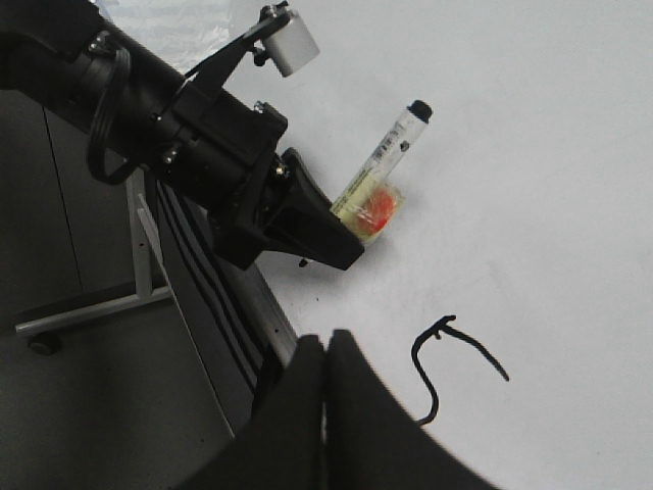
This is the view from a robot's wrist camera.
<question>Of pixel x=356, y=140 and pixel x=58, y=388, which has the smaller depth?
[A] pixel x=58, y=388
[B] pixel x=356, y=140</question>
<answer>B</answer>
<question>distance pixel x=356, y=140 and pixel x=484, y=136
[A] 20 cm
[B] 10 cm
[C] 39 cm
[D] 77 cm</question>
<answer>B</answer>
<question>quick q: pixel x=493, y=309 under 20 cm from the cam?
[A] Yes
[B] No</question>
<answer>B</answer>
<question>distance from camera to pixel x=484, y=136?
[A] 8 cm
[B] 35 cm
[C] 17 cm</question>
<answer>B</answer>
<question>depth from camera for pixel x=369, y=185
[A] 8 cm
[B] 30 cm
[C] 15 cm
[D] 58 cm</question>
<answer>B</answer>
<question>How far off is pixel x=172, y=440 from whoever took this picture?
[A] 184 cm
[B] 45 cm
[C] 72 cm
[D] 115 cm</question>
<answer>D</answer>
<question>How far away from the viewer does pixel x=350, y=355 sit?
[A] 5 cm
[B] 19 cm
[C] 10 cm</question>
<answer>C</answer>
<question>How distant is pixel x=493, y=309 from pixel x=350, y=355?
[A] 23 cm
[B] 13 cm</question>
<answer>A</answer>
